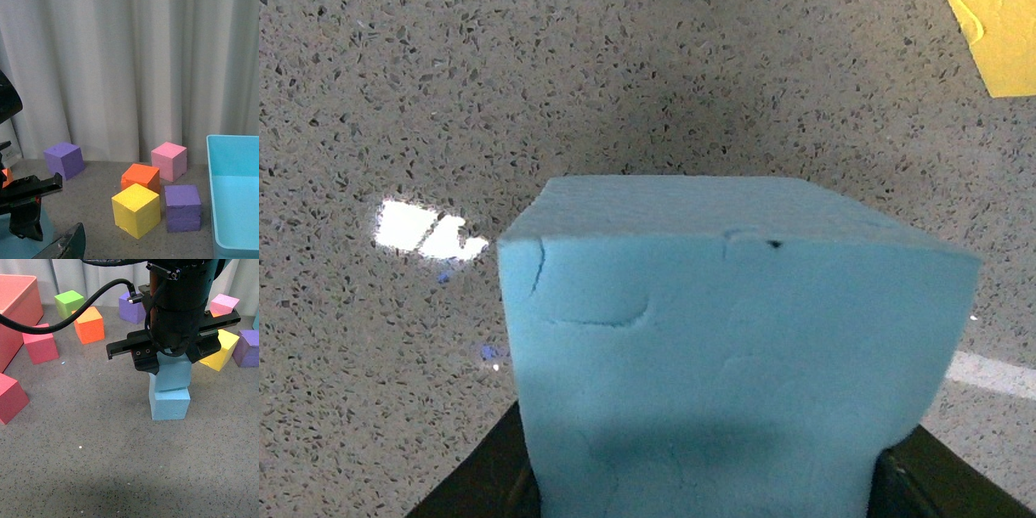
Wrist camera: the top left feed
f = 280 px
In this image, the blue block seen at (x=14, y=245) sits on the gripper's left.
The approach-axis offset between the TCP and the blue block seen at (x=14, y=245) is 14 centimeters.
